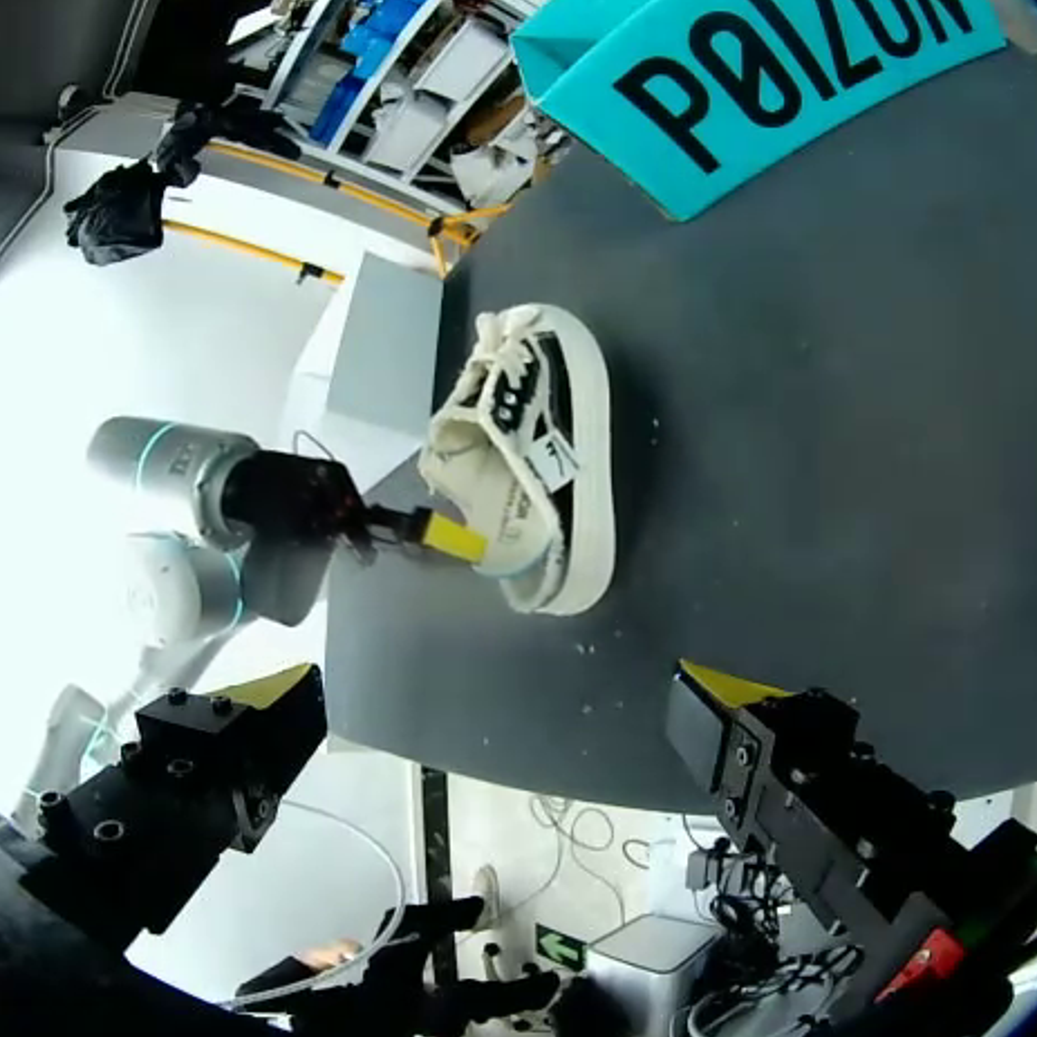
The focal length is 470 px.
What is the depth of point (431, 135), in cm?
171.6
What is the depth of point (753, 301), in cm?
25.1
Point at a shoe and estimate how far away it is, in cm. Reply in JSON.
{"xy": [520, 440], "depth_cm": 30.3}
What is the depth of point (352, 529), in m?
0.316
